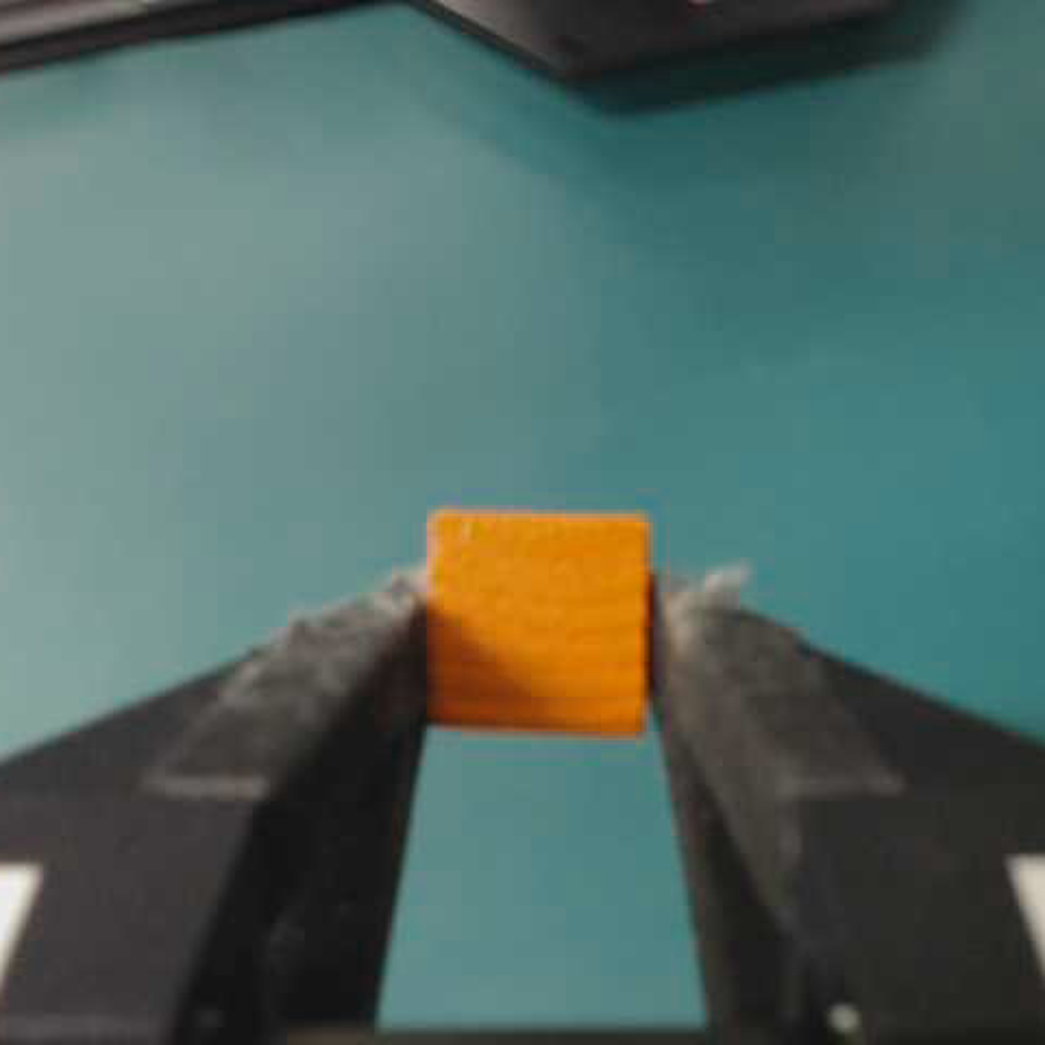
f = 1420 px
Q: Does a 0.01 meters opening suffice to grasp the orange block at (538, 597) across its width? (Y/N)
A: N.
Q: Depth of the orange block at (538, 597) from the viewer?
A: Somewhere near 0.143 meters.
